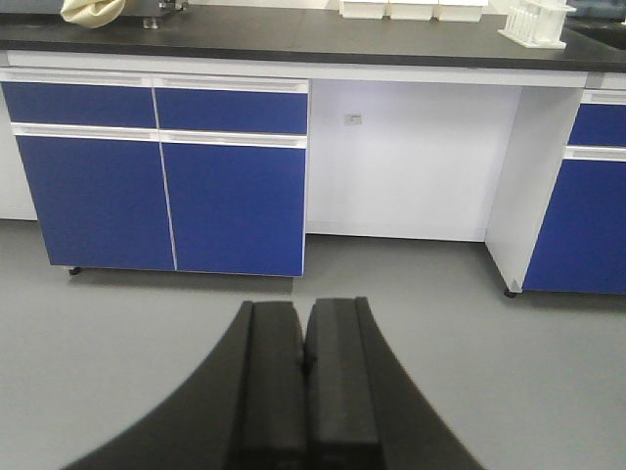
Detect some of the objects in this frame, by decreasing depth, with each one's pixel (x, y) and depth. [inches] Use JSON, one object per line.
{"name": "white wall outlet", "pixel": [350, 118], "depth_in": 62.0}
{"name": "blue cabinet", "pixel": [98, 203], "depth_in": 53.8}
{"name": "blue cabinet", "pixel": [235, 209], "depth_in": 53.5}
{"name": "blue cabinet", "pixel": [581, 244], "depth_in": 53.2}
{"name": "blue cabinet", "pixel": [26, 102], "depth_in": 48.5}
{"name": "blue cabinet", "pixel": [216, 110], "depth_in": 48.1}
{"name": "blue cabinet", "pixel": [596, 124], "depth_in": 46.7}

